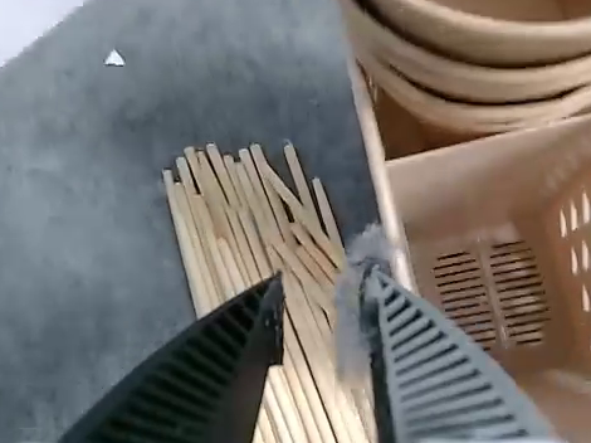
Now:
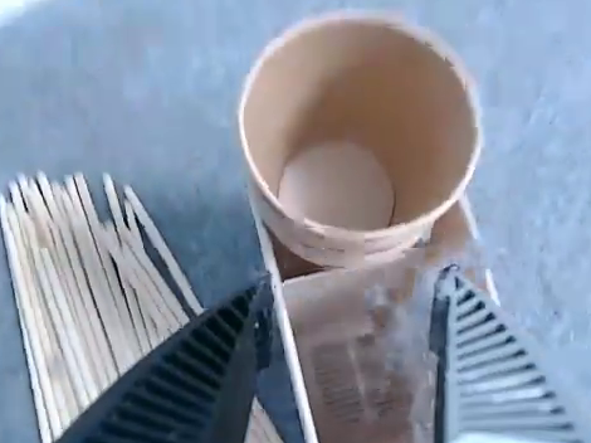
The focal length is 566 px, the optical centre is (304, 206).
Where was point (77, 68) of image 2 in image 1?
[242, 6]
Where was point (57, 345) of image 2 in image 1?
hidden
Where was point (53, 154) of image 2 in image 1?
[222, 118]
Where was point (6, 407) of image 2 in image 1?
hidden
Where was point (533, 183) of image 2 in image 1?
out of view
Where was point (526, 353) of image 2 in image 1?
on the gripper
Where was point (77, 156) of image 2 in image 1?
[250, 120]
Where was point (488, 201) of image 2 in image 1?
out of view
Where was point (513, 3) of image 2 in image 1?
out of view
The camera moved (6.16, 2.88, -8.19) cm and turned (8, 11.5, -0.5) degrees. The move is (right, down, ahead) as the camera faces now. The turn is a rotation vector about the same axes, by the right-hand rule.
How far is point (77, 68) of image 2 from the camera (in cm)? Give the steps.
In image 1: (242, 6)
Lens distortion: small
Without the rotation = (242, 6) rotated by (-8, -11.5, 0.5) degrees = (129, 84)
Disparity in x = 129 − 77 = 52 px
Pixels from centre = 129 − 304 = -175 px
Depth = (focal length × move right − pixels from centre × move ahead) / disparity = (566 × 6.16 − (-175) × (-8.19)) / 52 = (3486.56 − 1433.25) / 52 = 2053.31 / 52 = 39.5 cm
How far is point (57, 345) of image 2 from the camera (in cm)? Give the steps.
In image 1: hidden, so can't triangulate
Estimated depth ≈ 33.9 cm
